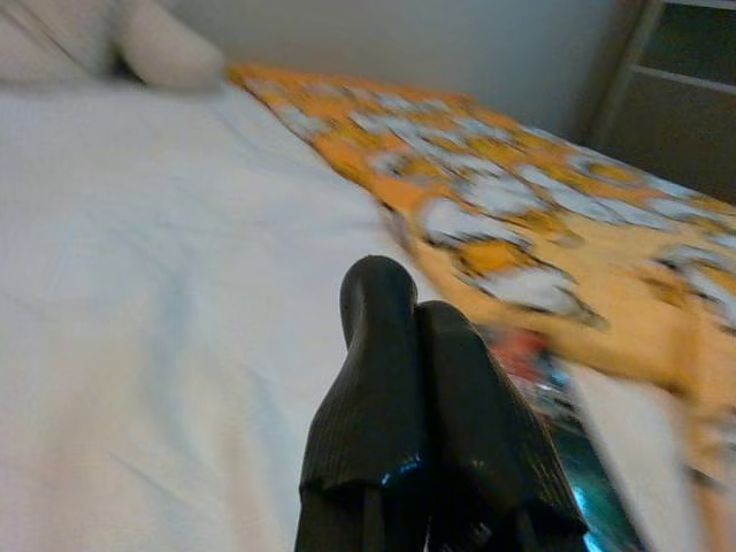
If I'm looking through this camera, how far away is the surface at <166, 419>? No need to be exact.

approx. 29 cm

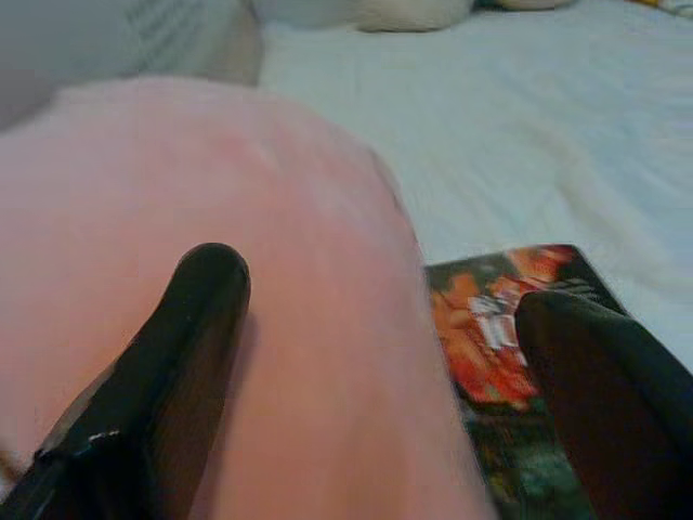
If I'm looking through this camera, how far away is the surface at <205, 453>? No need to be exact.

approx. 8 cm

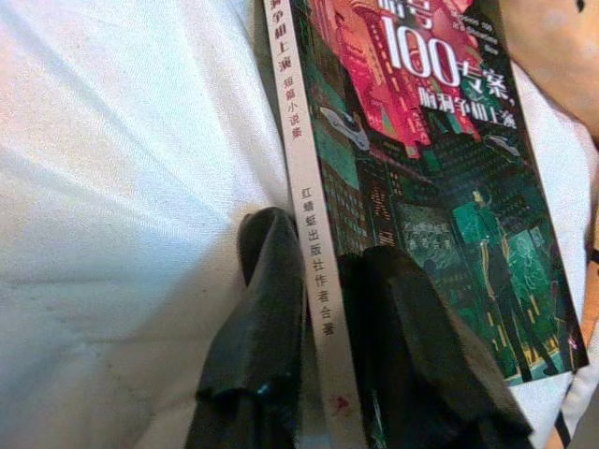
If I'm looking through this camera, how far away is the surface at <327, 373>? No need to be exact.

approx. 8 cm

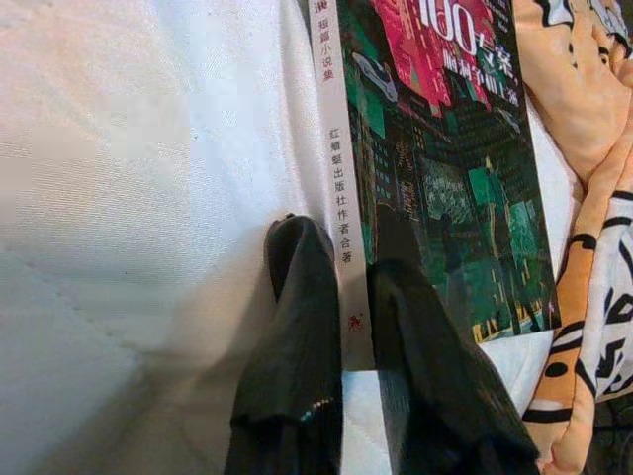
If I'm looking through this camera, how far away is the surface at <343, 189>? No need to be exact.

approx. 11 cm

